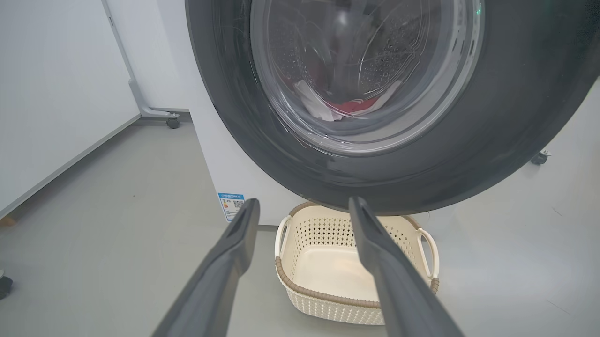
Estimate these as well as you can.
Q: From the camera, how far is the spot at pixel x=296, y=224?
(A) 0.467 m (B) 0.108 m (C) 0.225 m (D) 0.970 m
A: (A) 0.467 m
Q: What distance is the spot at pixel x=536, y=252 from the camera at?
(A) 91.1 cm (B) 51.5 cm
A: (B) 51.5 cm
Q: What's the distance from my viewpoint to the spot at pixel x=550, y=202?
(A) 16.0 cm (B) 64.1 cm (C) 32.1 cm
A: (B) 64.1 cm
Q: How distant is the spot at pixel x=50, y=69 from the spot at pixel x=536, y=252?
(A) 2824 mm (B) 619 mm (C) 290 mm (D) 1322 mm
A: (D) 1322 mm
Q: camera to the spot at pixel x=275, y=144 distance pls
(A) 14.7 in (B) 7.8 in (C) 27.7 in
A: (A) 14.7 in
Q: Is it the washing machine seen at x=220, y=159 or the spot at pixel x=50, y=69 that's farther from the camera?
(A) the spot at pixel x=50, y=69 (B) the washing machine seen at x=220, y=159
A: (A) the spot at pixel x=50, y=69
